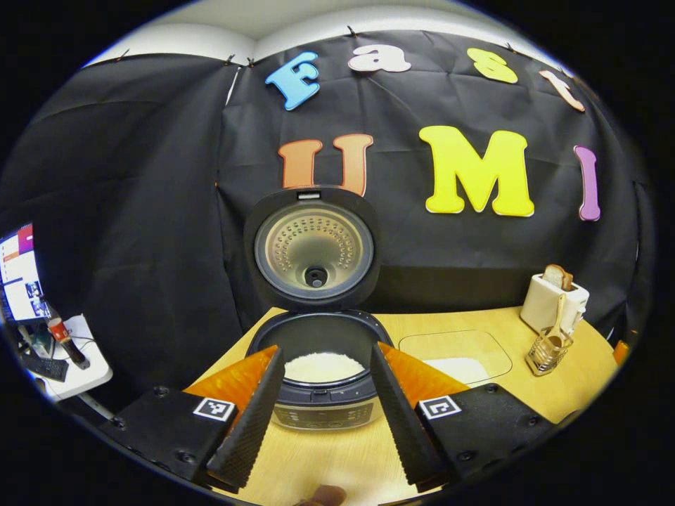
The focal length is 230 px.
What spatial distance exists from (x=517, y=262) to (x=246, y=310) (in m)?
0.966

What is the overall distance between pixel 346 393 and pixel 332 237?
0.249 m

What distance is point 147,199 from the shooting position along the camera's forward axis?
52.1 centimetres

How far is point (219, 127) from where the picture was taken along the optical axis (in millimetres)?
666

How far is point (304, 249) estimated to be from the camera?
1.168ft

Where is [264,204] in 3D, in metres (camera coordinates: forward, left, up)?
(0.296, 0.102, 0.077)

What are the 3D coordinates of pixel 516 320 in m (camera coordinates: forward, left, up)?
(0.491, -0.552, -0.230)

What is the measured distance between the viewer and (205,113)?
60.4cm

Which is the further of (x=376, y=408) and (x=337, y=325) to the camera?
(x=337, y=325)

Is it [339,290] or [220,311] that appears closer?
[339,290]

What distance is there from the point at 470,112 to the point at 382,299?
703 millimetres

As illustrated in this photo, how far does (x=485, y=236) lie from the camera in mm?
524

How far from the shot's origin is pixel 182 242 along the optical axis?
63.6 centimetres

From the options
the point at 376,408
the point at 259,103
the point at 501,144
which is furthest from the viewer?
the point at 259,103

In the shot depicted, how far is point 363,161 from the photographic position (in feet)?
1.950

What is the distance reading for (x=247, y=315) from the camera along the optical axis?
797mm

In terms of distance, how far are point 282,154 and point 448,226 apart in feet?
1.888

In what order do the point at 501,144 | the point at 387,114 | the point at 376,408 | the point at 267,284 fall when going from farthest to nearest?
the point at 387,114, the point at 501,144, the point at 267,284, the point at 376,408

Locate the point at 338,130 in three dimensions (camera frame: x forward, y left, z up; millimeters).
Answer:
(599, -6, 434)

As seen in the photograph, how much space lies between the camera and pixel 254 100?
65.0cm

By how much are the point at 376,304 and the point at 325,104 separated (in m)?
0.773

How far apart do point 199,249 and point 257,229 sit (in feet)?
1.719

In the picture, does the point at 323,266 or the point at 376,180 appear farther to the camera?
the point at 376,180
